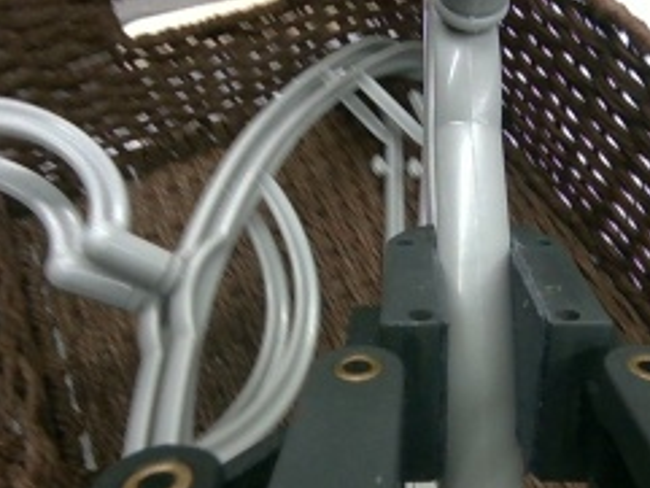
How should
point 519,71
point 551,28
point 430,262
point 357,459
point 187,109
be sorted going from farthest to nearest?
1. point 187,109
2. point 519,71
3. point 551,28
4. point 430,262
5. point 357,459

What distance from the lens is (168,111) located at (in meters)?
0.321

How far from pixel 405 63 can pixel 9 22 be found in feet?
0.626

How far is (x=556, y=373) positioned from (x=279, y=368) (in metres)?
0.181

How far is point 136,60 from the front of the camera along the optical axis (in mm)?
296

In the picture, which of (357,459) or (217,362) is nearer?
(357,459)

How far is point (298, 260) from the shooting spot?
27.2 cm

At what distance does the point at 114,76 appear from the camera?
0.297m

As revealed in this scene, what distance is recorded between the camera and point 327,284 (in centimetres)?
27.7

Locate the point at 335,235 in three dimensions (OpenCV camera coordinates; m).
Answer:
(0.006, -0.004, 0.293)

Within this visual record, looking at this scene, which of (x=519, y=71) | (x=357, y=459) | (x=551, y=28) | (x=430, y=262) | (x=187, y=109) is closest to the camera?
(x=357, y=459)

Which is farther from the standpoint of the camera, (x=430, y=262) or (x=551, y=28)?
(x=551, y=28)

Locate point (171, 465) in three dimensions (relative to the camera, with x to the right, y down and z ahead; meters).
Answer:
(-0.016, 0.023, 0.064)

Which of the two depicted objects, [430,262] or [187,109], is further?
[187,109]

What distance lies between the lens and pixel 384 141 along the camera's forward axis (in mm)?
314

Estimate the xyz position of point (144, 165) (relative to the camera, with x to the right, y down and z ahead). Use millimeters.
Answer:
(-94, -42, 328)

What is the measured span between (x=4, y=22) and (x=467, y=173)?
232 millimetres

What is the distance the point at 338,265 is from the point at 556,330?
210 mm

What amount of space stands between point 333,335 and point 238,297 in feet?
0.158

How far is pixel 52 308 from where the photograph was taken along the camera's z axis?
28.0cm

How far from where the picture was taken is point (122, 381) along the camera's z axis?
0.841ft

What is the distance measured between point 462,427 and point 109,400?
0.198 m

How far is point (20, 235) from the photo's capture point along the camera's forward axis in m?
0.298
